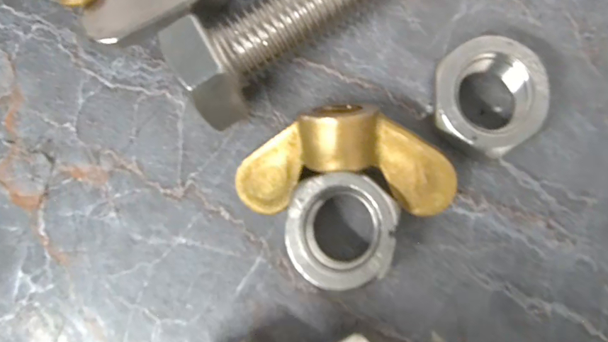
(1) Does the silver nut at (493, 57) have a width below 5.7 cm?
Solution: Yes.
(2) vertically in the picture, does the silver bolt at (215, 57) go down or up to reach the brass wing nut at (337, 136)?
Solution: Down.
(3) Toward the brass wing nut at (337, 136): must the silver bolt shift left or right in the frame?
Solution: Right.
